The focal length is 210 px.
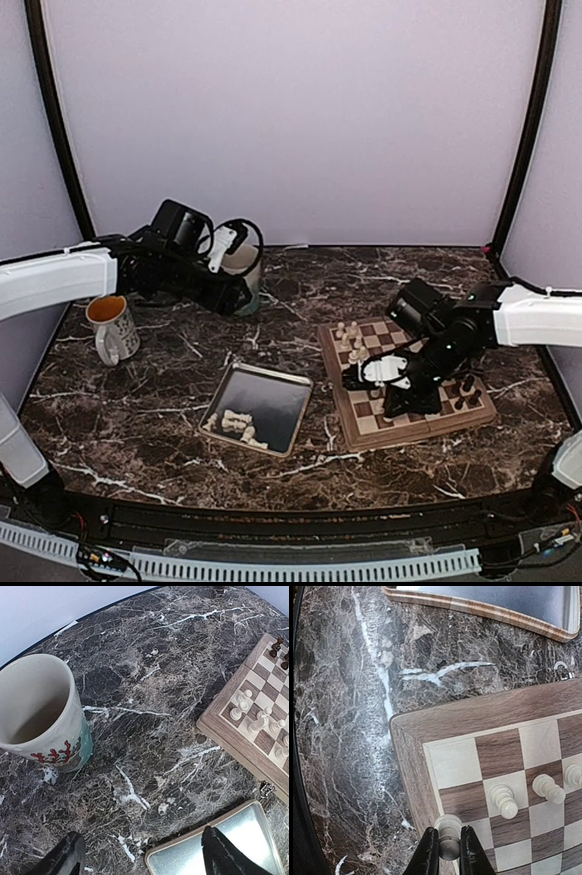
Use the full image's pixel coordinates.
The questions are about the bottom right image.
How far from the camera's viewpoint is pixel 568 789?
132 millimetres

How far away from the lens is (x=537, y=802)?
13.4 centimetres

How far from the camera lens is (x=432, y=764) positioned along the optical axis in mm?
135

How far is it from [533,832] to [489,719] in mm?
96

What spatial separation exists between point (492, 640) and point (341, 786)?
0.18 meters

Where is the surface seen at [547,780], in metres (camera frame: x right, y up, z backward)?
(0.075, -0.034, -0.125)

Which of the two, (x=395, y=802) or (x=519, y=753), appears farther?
(x=395, y=802)

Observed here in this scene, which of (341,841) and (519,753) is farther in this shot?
(341,841)

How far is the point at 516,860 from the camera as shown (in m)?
0.14

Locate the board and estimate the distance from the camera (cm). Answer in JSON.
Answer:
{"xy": [460, 715], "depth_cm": 13.2}

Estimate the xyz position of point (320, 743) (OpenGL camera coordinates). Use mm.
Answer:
(-105, -12, -165)

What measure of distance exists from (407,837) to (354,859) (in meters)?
0.07

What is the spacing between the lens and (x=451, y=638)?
15.2cm

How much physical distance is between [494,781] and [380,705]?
10.3cm

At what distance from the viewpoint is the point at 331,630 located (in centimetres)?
15.5

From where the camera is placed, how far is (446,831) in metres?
0.09

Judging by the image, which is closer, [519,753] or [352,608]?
[519,753]

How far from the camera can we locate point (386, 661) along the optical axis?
15.6 centimetres
